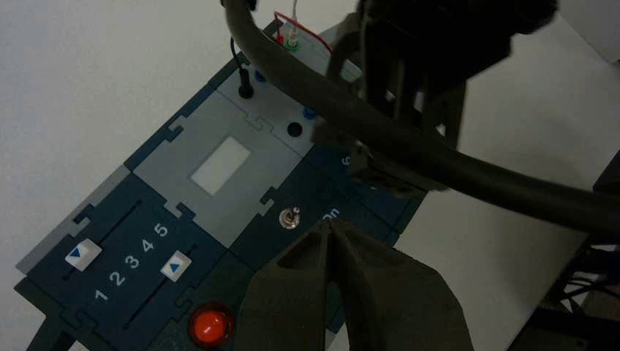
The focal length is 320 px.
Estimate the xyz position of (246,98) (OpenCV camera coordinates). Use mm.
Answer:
(-56, -70, 283)

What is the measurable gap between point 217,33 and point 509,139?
37.2cm

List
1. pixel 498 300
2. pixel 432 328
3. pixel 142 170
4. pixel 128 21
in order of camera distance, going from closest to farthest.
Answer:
pixel 432 328, pixel 142 170, pixel 128 21, pixel 498 300

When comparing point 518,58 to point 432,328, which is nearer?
point 432,328

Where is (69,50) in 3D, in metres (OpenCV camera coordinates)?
(-0.221, -0.116, 0.289)

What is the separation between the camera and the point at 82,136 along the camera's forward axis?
0.894 ft

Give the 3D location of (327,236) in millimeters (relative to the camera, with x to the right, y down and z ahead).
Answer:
(7, 21, 114)

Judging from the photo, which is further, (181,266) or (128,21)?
(128,21)

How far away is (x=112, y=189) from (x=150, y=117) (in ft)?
0.250

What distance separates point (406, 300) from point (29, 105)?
0.342 m

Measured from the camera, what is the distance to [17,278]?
23.4cm

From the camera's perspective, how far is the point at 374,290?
0.248 ft

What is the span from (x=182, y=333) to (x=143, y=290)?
0.141 feet

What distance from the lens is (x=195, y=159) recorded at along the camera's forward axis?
26.4 centimetres

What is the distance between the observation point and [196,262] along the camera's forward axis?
24.4 cm

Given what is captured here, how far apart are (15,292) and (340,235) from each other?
263 millimetres

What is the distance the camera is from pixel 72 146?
269mm

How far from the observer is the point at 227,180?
0.264 metres

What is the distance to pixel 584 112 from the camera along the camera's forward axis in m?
0.425

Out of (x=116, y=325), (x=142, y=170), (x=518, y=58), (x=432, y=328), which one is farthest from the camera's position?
(x=518, y=58)

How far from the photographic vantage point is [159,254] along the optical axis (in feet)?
0.791

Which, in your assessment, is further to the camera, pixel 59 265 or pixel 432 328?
pixel 59 265

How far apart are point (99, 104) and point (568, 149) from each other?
0.540m
